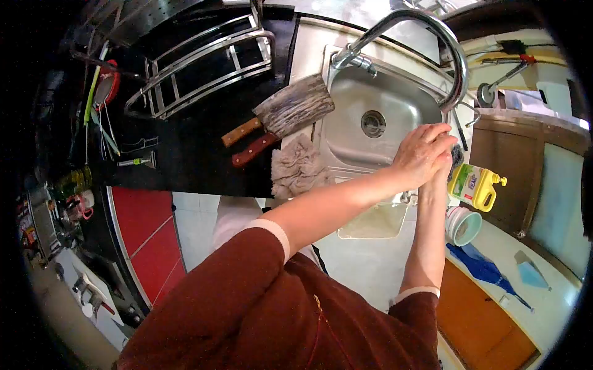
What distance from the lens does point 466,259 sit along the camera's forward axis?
4.046 ft

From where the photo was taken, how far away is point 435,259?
29.5 centimetres

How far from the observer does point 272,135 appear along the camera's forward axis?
1.466 feet

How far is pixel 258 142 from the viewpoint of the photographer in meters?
0.443

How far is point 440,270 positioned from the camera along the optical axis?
294 millimetres

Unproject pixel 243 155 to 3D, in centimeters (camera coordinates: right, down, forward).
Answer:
(-15.4, -9.2, 44.0)

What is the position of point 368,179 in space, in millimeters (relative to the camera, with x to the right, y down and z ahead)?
(102, -24, 305)

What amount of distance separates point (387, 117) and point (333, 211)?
1.829 feet

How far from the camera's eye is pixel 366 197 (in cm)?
30.1

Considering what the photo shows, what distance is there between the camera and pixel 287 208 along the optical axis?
0.273 meters

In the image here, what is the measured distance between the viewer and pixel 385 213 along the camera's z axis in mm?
778

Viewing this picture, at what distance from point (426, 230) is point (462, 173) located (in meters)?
0.454

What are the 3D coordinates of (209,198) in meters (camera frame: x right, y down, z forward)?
(-0.709, 0.036, 1.248)

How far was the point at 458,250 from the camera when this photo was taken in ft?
4.547
